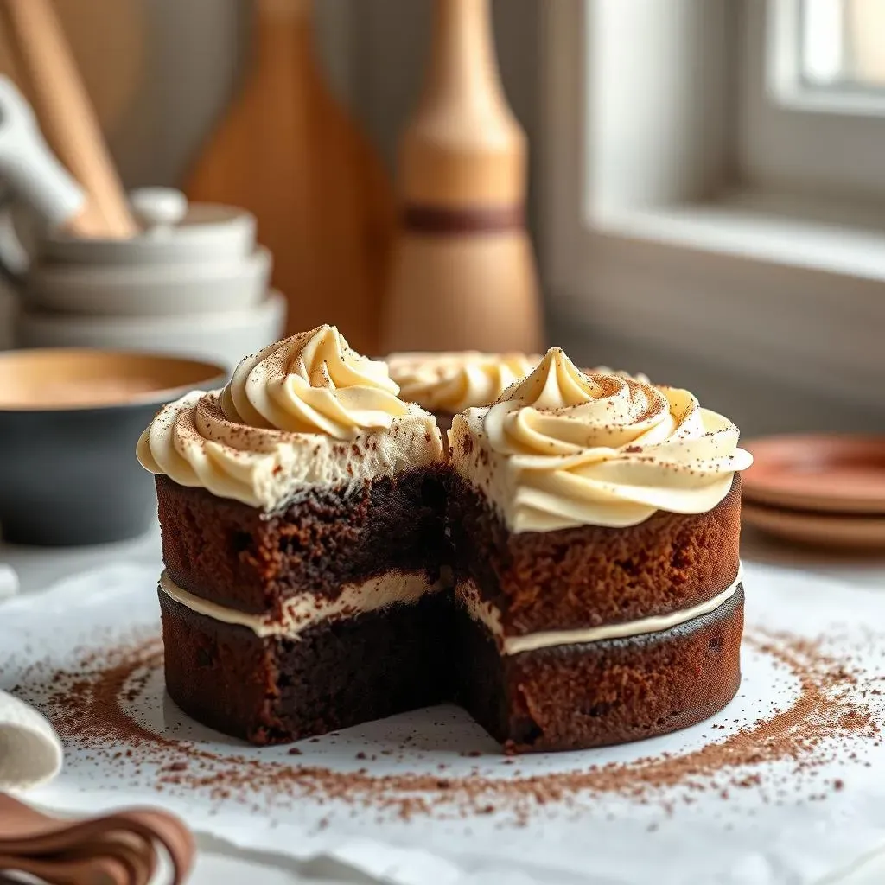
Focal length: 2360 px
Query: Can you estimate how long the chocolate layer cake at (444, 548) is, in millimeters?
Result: About 156 millimeters, I think.
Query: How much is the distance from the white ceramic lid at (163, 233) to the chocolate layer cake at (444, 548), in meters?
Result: I'd say 0.263 meters.
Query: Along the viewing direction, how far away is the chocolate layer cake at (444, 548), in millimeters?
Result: 672 millimeters, roughly.
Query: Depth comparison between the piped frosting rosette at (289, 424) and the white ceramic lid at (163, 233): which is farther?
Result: I'd go with the white ceramic lid.
